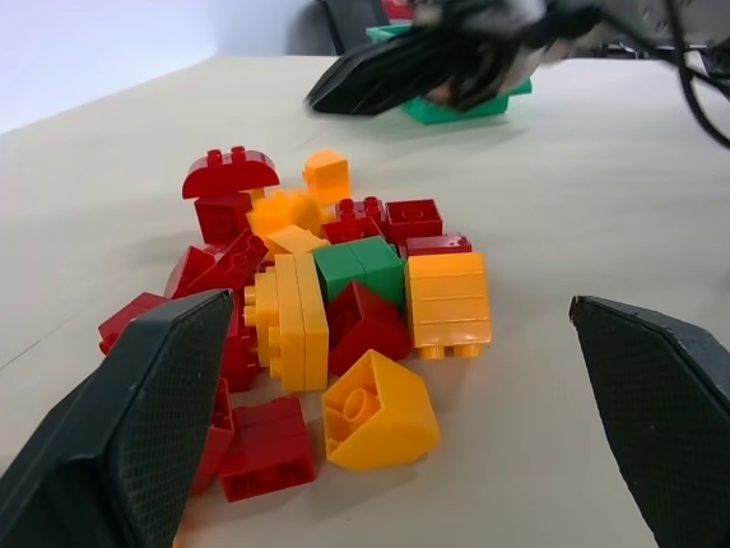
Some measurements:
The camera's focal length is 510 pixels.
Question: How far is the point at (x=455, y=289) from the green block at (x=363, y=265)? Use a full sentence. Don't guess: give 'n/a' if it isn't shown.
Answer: The point at (x=455, y=289) and the green block at (x=363, y=265) sit about 4.2 centimeters from each other.

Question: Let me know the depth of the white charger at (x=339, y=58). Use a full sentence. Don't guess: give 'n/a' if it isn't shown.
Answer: n/a

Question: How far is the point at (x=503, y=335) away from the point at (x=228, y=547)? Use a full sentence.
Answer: The distance of the point at (x=503, y=335) from the point at (x=228, y=547) is about 14.5 centimeters.

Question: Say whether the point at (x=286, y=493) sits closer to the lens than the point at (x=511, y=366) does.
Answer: yes

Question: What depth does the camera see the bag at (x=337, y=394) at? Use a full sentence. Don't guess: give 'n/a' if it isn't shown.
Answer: n/a

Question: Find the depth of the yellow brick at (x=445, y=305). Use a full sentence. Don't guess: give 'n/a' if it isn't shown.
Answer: Seen from the camera, the yellow brick at (x=445, y=305) lies at a depth of 20.5 centimeters.

